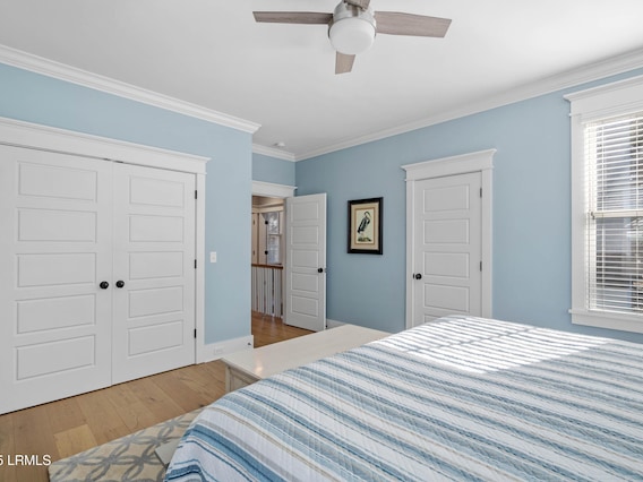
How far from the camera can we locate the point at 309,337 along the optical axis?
255cm

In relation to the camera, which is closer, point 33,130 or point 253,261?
point 33,130

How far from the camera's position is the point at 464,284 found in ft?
11.4

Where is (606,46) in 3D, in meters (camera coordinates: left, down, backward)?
(-2.05, -1.40, -2.40)

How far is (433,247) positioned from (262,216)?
496 centimetres

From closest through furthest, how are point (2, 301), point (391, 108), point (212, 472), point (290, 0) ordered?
point (212, 472), point (290, 0), point (2, 301), point (391, 108)

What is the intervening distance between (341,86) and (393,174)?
1407 mm

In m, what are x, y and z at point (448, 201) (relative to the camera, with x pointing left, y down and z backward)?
(-1.36, -0.42, -3.59)

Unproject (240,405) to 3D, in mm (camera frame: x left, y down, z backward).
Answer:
(258, 525, -1080)

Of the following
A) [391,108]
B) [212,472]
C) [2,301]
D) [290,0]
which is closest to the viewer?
[212,472]

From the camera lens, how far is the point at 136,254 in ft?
10.3

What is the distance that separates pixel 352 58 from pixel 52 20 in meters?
1.93

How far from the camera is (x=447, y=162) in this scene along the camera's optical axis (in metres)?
3.57

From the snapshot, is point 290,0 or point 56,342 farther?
point 56,342

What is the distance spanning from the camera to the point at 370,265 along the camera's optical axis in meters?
4.39

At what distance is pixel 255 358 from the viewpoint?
6.83 feet

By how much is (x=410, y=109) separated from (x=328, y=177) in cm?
166

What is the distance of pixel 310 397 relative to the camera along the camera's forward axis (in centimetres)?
110

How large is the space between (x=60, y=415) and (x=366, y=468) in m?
2.75

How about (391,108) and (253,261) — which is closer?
(391,108)

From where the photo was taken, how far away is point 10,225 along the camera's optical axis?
2519 millimetres

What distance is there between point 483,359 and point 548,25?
2.17 meters

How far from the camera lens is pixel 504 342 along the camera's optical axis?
177cm
